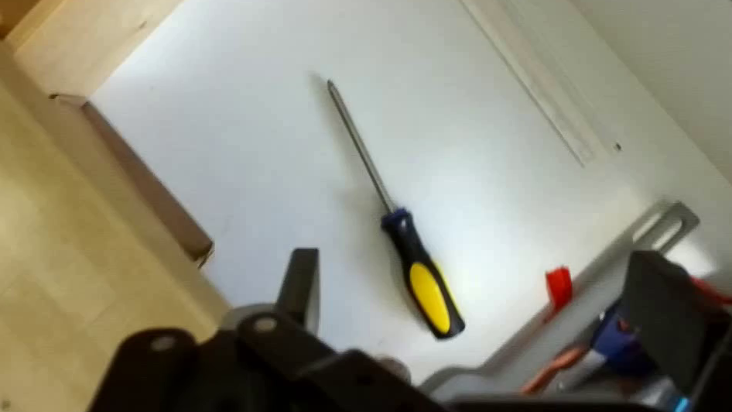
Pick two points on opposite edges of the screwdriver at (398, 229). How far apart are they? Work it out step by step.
Actual size ≈ 19.2 cm
Opposite edges: (328, 89), (451, 336)
Apparent size = sqrt((451 - 328)^2 + (336 - 89)^2) = 276 px
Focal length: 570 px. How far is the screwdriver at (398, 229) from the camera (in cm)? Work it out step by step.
Distance from the camera = focal length * actual size / apparent size = 570 * 19.2 / 276 = 39.7 cm
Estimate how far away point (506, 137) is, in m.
0.385
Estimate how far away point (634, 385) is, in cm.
36.2
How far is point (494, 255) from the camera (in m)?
0.394
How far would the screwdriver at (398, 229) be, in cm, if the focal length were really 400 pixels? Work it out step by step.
Distance from the camera = focal length * actual size / apparent size = 400 * 19.2 / 276 = 27.8 cm
